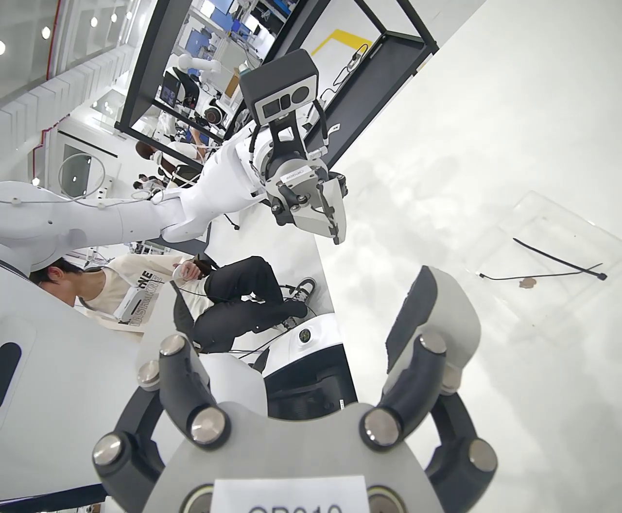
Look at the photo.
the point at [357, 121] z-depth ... 0.881 m
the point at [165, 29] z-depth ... 0.597 m
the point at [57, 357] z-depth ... 0.274 m
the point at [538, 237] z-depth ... 0.217 m
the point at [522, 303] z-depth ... 0.213 m
